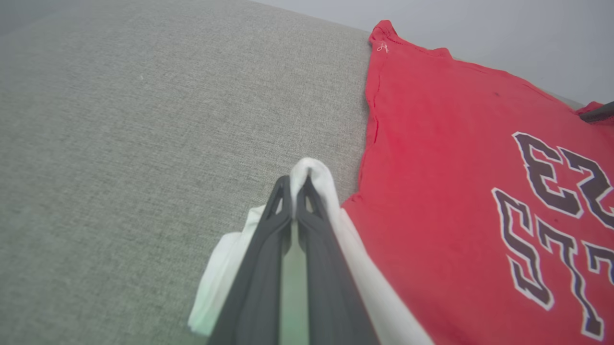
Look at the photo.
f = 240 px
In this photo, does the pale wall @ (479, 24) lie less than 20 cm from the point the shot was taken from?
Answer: no
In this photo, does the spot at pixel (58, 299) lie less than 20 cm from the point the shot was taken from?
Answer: yes
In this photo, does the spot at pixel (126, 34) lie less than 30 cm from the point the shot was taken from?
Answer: yes
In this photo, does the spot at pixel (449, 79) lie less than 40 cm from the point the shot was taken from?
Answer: yes
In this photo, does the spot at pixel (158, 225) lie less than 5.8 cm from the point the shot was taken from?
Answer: no
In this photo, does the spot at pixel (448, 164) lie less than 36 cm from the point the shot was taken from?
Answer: yes
